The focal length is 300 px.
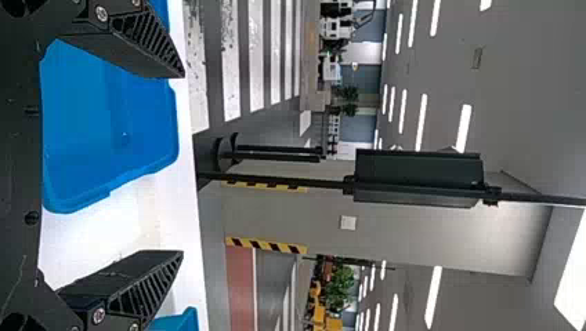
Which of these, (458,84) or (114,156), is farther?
(458,84)

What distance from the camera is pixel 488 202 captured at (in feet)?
5.388

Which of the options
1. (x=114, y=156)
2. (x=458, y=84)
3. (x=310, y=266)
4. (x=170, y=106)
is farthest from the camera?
(x=310, y=266)

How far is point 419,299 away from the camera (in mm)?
5446

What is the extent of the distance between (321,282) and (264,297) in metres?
7.168

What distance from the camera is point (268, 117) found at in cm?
422.8

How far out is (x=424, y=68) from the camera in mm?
6406

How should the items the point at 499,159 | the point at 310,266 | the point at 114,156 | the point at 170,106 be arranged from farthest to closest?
the point at 310,266 → the point at 499,159 → the point at 170,106 → the point at 114,156

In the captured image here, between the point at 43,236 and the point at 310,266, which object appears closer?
the point at 43,236

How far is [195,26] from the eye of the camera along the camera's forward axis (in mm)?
2102

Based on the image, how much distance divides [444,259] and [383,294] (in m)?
6.351

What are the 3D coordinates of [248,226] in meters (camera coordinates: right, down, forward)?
(-0.426, 0.590, 2.817)

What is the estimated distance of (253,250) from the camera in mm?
4038

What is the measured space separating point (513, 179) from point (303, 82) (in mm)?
5091

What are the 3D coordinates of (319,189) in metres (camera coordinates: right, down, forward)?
(0.230, 0.219, 2.591)

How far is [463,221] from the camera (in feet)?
7.985

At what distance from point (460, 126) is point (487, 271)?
7.520ft

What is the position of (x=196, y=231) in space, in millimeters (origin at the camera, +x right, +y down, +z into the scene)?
(-241, 168, 748)

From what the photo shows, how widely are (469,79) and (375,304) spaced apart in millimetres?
7524

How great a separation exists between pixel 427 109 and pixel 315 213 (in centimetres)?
432.7

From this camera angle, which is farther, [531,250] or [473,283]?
[473,283]

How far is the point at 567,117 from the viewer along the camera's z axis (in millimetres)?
2235

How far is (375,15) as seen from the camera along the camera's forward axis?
11663mm
